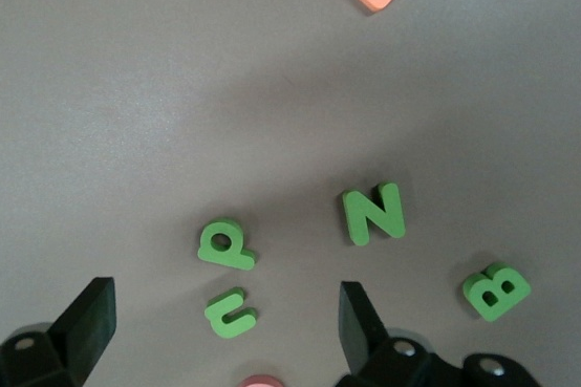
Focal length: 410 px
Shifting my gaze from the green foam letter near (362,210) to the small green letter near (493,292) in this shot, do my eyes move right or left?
Right.

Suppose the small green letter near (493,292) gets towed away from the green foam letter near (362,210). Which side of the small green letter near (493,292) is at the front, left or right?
Right.

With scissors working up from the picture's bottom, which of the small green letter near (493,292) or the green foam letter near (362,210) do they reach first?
The small green letter.

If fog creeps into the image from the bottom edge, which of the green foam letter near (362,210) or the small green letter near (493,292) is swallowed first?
The small green letter.

